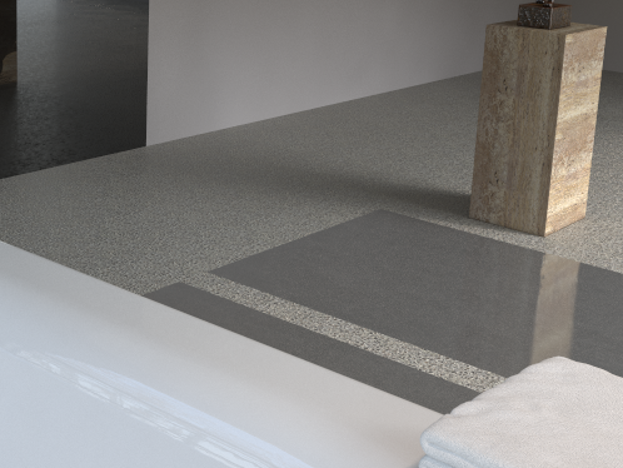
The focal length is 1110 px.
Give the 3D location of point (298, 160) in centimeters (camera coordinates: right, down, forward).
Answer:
(-6, -31, 468)

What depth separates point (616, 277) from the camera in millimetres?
3563

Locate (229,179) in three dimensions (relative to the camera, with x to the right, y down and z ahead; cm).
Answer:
(-32, -21, 435)

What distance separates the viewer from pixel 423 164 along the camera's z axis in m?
4.74

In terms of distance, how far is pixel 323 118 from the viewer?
550cm

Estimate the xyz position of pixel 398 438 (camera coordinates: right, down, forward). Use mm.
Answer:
(107, 254, 1438)

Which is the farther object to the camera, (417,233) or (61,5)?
(61,5)

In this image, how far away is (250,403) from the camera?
1516mm

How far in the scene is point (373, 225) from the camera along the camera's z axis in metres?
3.90

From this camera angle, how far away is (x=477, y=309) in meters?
3.23

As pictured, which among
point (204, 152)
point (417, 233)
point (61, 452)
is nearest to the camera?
point (61, 452)

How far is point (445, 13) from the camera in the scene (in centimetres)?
654

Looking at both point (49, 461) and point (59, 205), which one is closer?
point (49, 461)

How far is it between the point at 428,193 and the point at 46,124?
1.51 metres

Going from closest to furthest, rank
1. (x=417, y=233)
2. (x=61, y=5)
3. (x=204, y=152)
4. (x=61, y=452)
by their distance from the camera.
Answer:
(x=61, y=452), (x=417, y=233), (x=61, y=5), (x=204, y=152)

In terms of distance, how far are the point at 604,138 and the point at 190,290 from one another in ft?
9.39

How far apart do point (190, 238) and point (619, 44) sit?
14.6 feet

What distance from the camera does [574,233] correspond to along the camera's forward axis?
3.96 m

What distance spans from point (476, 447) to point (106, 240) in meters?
2.56

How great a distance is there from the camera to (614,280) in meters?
3.53

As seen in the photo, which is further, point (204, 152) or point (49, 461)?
point (204, 152)

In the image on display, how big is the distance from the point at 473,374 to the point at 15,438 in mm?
1392

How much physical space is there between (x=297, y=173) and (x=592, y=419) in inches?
130
